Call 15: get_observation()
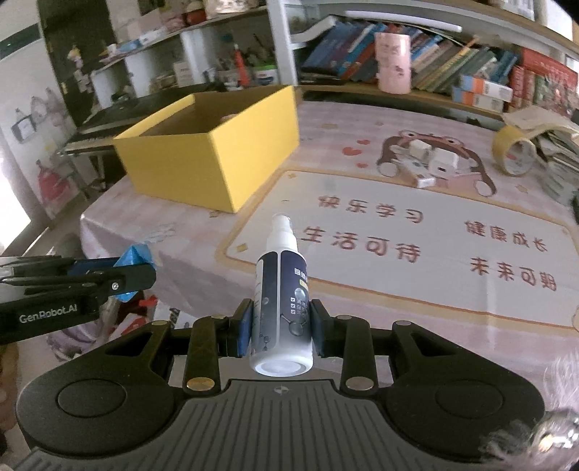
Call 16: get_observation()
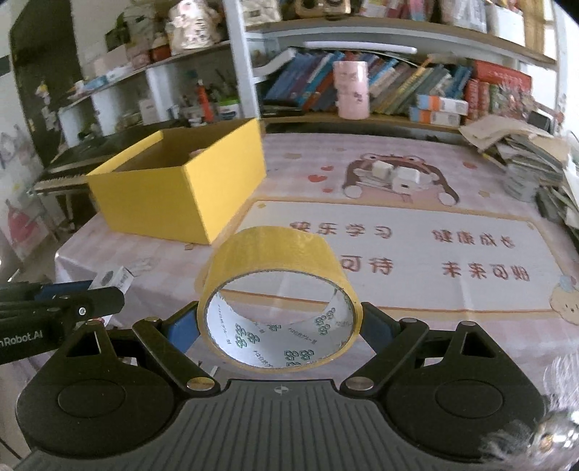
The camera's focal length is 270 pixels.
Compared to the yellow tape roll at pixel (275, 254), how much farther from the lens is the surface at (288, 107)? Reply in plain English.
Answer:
By about 623 millimetres.
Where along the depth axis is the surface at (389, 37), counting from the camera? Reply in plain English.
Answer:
It's 604 millimetres away.
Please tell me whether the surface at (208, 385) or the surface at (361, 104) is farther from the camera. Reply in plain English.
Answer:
The surface at (361, 104), I'd say.
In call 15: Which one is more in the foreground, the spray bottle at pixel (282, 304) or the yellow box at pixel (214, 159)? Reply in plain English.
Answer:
The spray bottle, by the look of it.
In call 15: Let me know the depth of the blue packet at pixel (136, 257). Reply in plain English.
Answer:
Close to 177 millimetres.
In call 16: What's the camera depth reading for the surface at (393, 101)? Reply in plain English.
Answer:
Approximately 647 millimetres.
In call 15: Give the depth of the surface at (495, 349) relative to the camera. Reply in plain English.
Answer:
Estimated at 172 millimetres.
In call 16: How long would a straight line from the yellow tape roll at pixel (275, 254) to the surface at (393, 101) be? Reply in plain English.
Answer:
Close to 740 millimetres.
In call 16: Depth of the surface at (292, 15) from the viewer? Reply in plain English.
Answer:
I'd say 554 millimetres.
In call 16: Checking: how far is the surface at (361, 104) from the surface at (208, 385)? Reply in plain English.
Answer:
My estimate is 727 millimetres.
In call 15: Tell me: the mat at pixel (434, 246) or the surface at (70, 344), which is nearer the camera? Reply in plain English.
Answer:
The mat at pixel (434, 246).
